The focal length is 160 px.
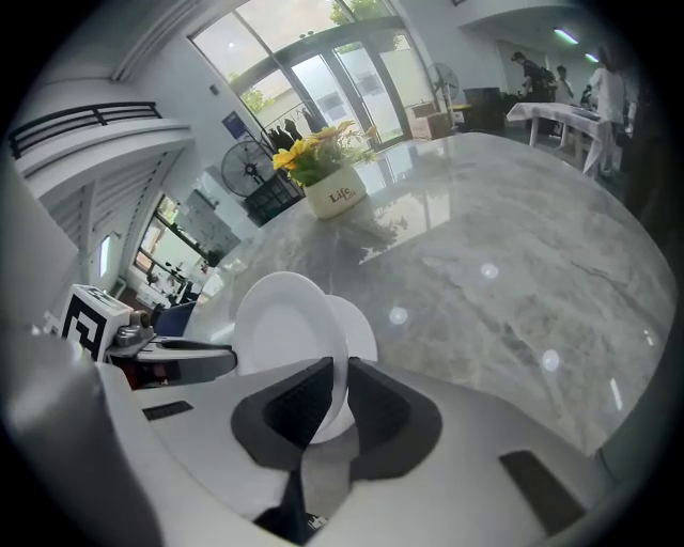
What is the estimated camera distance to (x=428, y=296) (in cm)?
14.6

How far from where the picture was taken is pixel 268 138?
2.071 meters

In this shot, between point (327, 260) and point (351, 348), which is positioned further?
point (327, 260)

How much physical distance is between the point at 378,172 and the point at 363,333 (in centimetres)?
40.6

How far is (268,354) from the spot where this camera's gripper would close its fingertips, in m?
0.079

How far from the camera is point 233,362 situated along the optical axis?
13.5 centimetres

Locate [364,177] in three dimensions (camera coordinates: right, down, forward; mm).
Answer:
(60, -264, 388)

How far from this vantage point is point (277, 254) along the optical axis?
35.3 centimetres

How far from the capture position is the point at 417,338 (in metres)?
0.129

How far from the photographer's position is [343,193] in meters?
0.290

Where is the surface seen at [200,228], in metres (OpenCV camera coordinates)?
(-2.818, -0.951, 2.474)

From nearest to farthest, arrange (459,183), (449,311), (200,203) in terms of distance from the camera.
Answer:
(449,311) < (459,183) < (200,203)

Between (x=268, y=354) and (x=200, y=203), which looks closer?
(x=268, y=354)

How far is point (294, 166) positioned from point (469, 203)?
0.302m

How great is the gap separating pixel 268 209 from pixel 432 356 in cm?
342.9

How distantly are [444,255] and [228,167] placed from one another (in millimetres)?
3497

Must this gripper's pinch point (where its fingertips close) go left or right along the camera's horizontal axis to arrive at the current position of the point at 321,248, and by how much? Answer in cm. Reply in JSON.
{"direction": "left", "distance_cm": 3.1}

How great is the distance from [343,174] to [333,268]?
7.30 inches

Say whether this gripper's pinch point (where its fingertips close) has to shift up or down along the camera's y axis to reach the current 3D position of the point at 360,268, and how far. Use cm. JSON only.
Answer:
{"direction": "up", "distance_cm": 6.3}

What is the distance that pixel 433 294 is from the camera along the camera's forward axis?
14.4cm

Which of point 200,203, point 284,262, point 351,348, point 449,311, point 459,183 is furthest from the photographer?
point 200,203

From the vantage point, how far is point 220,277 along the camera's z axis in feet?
1.654

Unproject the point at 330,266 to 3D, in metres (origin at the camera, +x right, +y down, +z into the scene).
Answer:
(-0.018, -0.014, 0.238)

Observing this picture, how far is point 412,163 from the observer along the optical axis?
12.82 inches

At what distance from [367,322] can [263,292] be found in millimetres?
106

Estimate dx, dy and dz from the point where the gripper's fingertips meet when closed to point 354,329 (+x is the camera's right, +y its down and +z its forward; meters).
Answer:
(0.019, 0.002, 0.052)

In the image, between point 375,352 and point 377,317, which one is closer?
point 375,352
